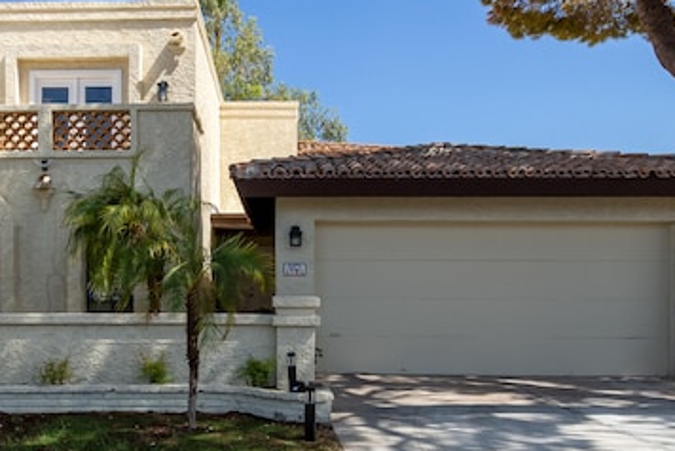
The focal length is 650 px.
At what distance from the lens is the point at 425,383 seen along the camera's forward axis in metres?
10.3

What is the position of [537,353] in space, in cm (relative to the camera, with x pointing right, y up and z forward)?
(309, -198, 1117)

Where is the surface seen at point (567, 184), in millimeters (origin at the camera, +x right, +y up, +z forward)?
(3433, 658, 10551)

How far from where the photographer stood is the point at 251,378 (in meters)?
8.28

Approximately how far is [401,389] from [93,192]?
530cm

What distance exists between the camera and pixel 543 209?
36.0 feet

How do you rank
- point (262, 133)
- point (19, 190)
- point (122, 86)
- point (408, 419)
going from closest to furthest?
point (408, 419) → point (19, 190) → point (122, 86) → point (262, 133)

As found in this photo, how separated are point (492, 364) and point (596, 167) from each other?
3.48m

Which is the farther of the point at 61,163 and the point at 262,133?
the point at 262,133

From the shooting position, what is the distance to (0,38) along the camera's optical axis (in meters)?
11.6

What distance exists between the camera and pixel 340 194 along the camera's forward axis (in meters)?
10.3

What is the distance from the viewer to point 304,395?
774cm

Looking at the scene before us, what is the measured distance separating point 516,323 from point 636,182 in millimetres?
2798

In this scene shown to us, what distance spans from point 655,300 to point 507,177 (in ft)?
10.6

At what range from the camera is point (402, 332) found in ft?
35.9

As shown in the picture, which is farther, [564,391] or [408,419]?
[564,391]

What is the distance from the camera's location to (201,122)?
11695mm

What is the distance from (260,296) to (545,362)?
5.17 metres

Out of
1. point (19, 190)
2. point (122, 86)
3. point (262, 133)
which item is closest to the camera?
point (19, 190)

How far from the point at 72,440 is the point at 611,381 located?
801 centimetres

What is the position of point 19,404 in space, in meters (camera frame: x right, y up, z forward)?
(-3.79, -2.15, 7.53)

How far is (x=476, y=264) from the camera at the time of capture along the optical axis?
1105cm

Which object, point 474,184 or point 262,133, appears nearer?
point 474,184
